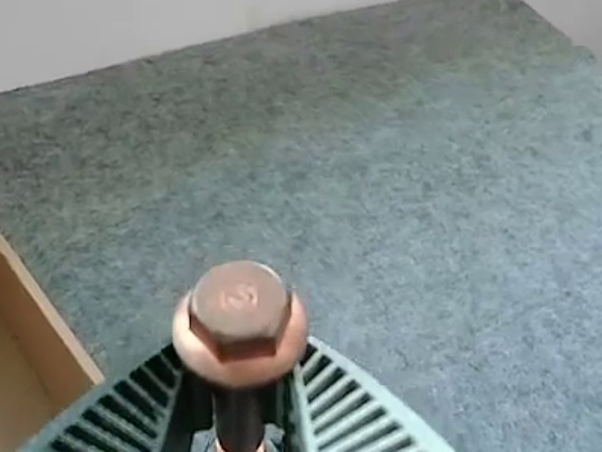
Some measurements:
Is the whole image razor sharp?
No, it's a bit soft

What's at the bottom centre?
a hex-head bolt

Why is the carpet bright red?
It isn't; it's blue-grey

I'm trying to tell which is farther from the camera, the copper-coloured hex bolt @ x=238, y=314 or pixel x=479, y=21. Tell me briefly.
Of the two, the copper-coloured hex bolt @ x=238, y=314 and pixel x=479, y=21, the farther is pixel x=479, y=21.

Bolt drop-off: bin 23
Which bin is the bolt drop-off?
bin 23

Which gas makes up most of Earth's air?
nitrogen

